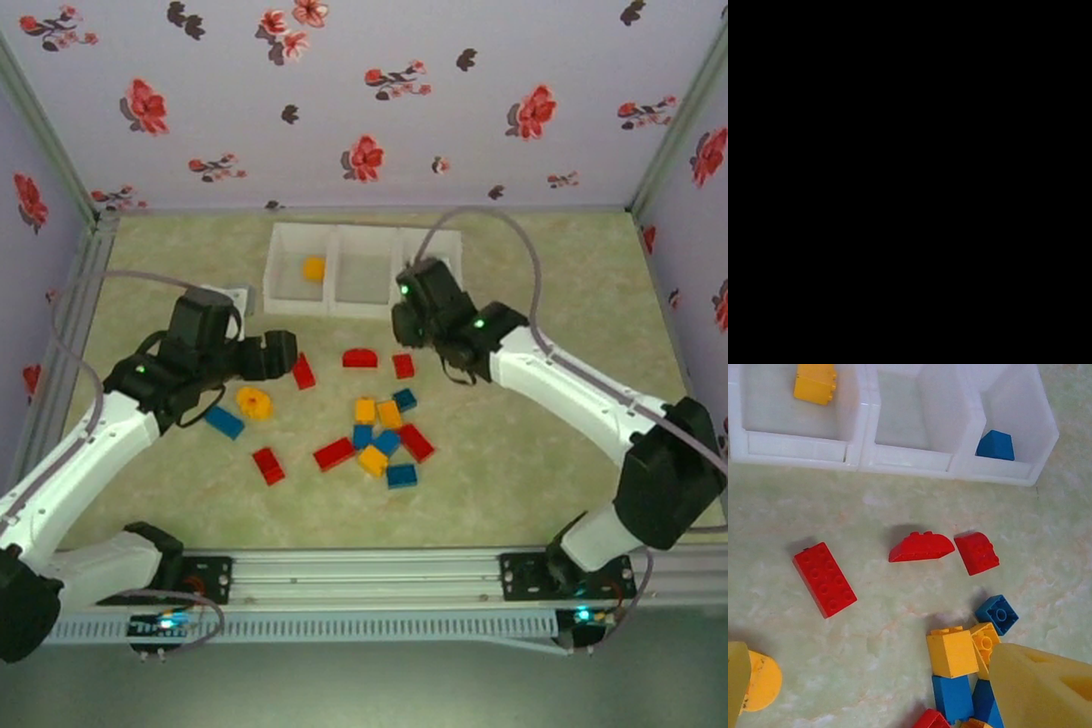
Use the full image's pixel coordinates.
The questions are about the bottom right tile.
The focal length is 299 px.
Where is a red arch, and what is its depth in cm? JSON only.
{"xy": [920, 547], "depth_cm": 29.9}
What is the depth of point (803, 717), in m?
0.249
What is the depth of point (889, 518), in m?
0.335
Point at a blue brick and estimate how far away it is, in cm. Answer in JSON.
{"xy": [995, 444], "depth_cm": 37.8}
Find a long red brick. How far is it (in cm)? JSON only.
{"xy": [824, 578], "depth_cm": 26.9}
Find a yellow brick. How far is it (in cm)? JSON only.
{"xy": [814, 381], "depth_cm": 32.2}
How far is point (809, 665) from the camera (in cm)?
26.3
